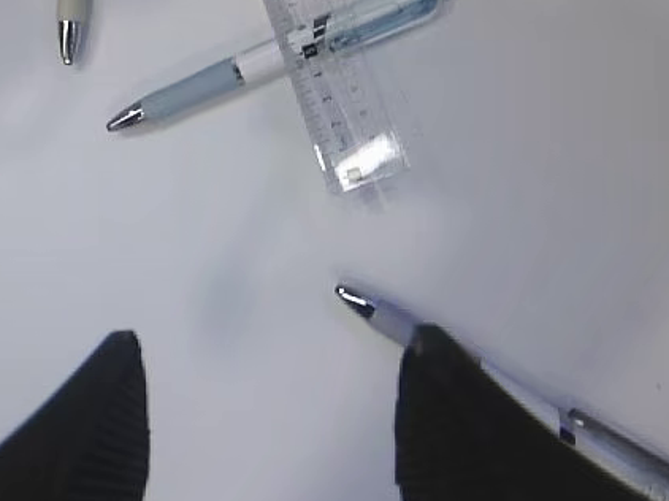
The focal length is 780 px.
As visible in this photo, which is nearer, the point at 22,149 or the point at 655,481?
the point at 655,481

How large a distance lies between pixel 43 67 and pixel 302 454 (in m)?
0.181

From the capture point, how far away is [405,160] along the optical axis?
0.293 meters

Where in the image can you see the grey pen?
[525, 392]

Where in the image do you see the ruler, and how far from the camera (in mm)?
(311, 13), 290 mm

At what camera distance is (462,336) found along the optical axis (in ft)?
0.953

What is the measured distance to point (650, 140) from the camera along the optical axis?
0.289 m

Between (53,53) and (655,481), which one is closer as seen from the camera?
(655,481)

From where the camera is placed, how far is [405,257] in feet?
0.958

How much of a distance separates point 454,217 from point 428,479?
0.635 feet

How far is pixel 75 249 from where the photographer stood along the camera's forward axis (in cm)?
29.9

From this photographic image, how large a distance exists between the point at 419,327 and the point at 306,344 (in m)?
0.043

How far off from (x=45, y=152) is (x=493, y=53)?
178 millimetres

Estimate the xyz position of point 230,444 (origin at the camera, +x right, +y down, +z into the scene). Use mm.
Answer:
(-39, 72, 294)

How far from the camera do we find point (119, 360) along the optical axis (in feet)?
0.337

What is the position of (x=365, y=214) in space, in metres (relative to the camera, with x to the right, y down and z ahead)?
(0.012, -0.013, 0.293)

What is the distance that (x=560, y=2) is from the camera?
0.293 meters

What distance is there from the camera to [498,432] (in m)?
0.090
